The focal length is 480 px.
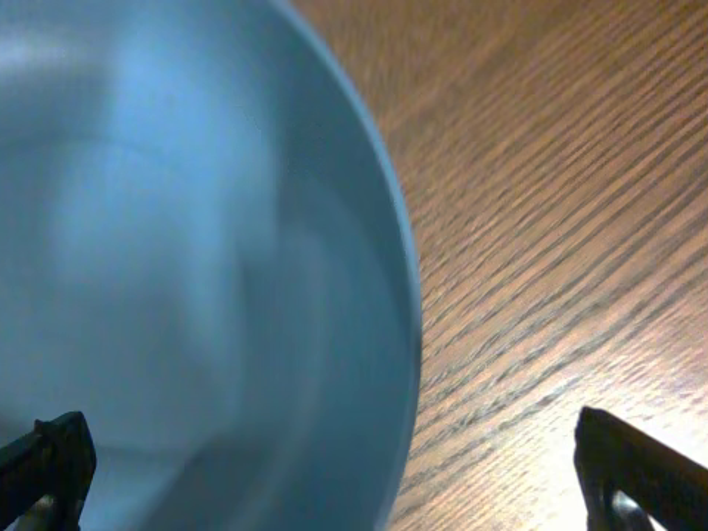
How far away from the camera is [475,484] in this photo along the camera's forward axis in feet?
0.466

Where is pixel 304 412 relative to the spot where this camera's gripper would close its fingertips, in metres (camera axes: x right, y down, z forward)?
(-0.007, 0.007, 0.039)

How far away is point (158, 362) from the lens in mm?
143

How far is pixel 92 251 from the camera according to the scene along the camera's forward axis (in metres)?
0.145

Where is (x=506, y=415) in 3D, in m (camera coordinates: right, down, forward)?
(0.045, 0.044, 0.144)

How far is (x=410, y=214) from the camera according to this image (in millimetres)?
148

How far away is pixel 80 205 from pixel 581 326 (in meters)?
0.158

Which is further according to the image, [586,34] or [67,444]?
[586,34]

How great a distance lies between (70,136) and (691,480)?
0.172m

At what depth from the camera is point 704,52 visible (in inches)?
6.04

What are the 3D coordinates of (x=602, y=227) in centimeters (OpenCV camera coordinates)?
(7.4, -1.1, 14.8)

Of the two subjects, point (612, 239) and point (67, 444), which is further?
point (612, 239)

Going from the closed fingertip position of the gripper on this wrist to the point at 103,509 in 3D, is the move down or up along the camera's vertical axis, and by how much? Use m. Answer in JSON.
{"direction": "down", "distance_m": 0.039}

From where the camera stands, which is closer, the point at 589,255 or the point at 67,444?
the point at 67,444

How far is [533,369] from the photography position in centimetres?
14.5

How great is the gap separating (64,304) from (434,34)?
144 millimetres

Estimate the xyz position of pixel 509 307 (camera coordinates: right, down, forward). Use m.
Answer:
(0.046, 0.013, 0.146)

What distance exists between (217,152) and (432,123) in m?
0.067

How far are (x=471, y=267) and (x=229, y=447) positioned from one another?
0.090m

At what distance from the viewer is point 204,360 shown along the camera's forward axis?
0.143 m

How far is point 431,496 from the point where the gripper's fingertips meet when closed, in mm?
64

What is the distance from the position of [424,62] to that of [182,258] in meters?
0.098

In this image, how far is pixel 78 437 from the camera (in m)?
0.090

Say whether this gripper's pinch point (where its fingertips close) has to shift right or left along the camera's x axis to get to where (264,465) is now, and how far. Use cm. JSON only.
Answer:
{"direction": "left", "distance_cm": 1.9}

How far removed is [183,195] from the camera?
5.74 inches
